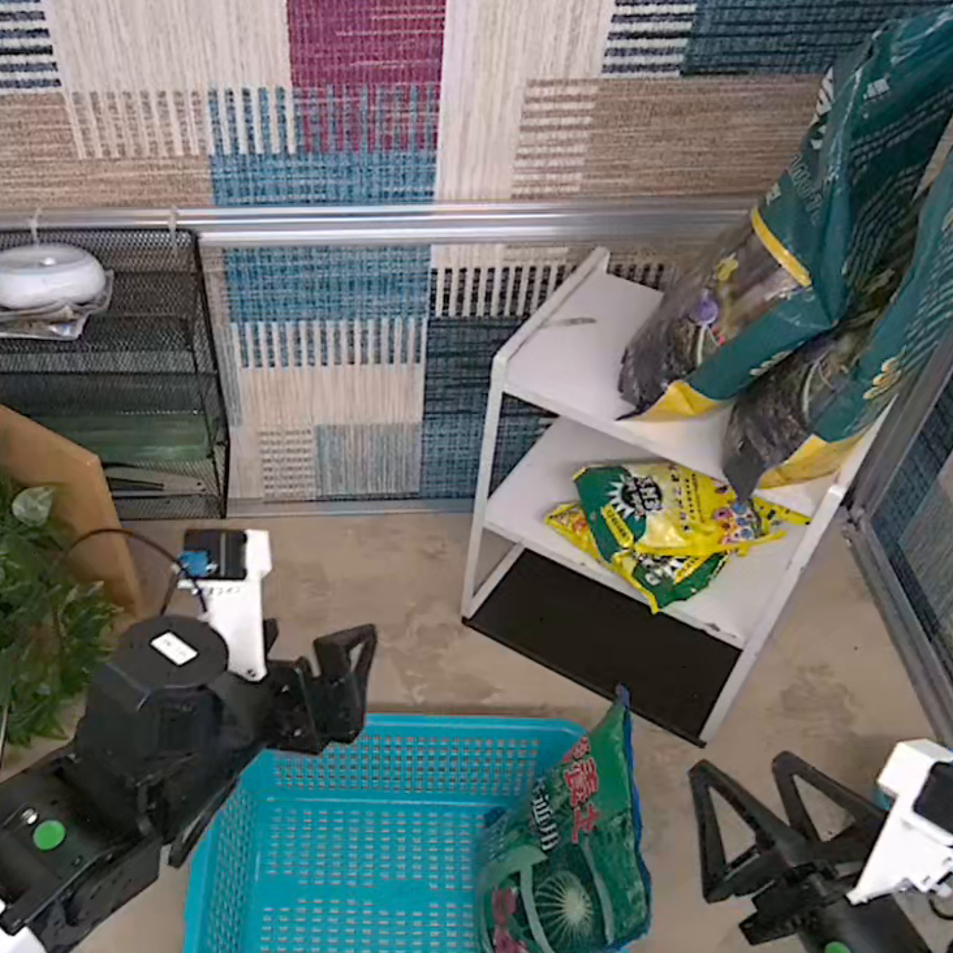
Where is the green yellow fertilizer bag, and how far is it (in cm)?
(667, 531), 89.8 cm
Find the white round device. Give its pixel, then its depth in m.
(37, 274), 0.904 m
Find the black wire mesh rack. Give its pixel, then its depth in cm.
(137, 387), 112.8 cm
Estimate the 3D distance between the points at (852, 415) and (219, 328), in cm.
65.5
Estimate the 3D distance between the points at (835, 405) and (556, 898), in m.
0.41
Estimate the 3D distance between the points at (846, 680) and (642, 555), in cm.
32.8
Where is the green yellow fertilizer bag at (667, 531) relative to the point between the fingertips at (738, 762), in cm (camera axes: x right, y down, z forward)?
4.2, -16.4, 27.6
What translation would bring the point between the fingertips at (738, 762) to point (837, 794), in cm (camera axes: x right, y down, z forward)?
5.8, 1.9, -1.0
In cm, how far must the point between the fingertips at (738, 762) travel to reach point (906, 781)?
11.1
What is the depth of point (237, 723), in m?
0.58
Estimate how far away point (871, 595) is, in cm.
115.6
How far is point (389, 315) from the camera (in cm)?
107.1
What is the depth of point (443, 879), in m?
0.93
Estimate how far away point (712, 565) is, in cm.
90.5
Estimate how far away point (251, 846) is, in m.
0.93
